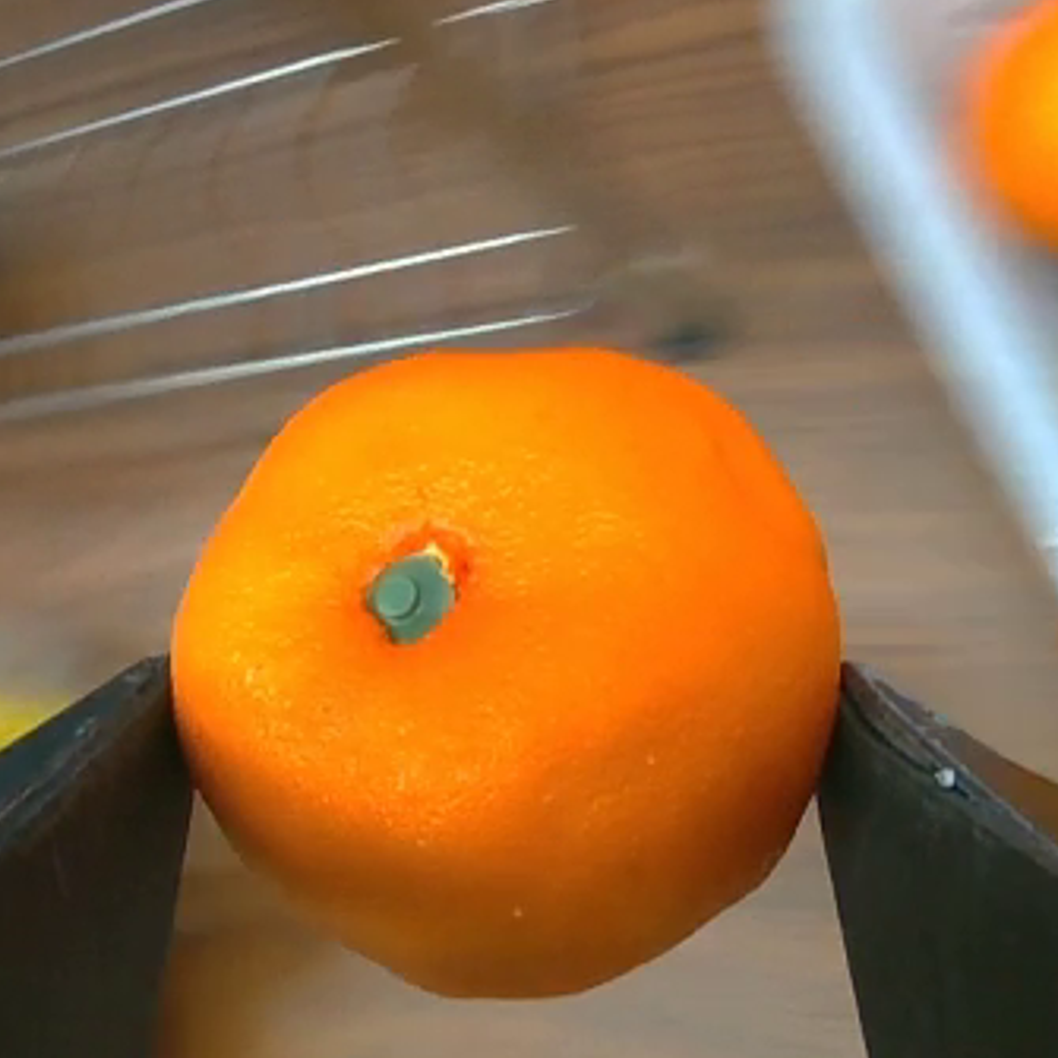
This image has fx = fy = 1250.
The true width of the orange toy fruit near (510,655) is 7 centimeters.
Measured from the camera, the orange toy fruit near (510,655) is 12 centimeters away.
From the viewpoint of this photo, the white basket near (999,386) is 28 centimeters away.
